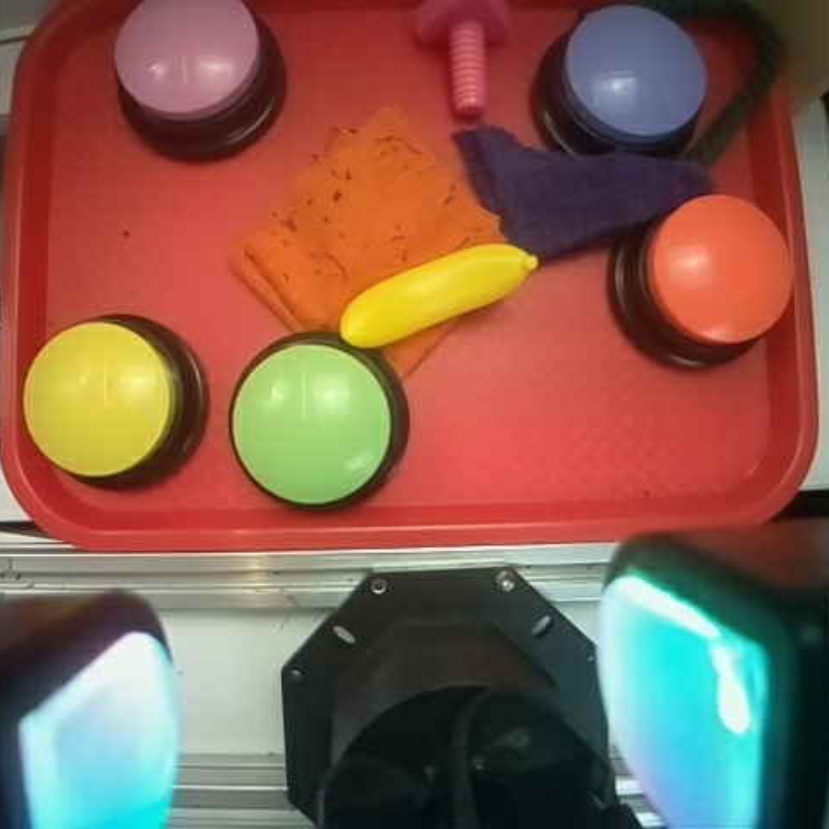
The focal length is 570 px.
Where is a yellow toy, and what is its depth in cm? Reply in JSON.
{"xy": [436, 296], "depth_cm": 24.8}
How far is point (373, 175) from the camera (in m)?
0.27
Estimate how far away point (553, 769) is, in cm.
17.4
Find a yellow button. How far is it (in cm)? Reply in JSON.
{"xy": [101, 398], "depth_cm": 24.7}
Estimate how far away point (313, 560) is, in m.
0.27
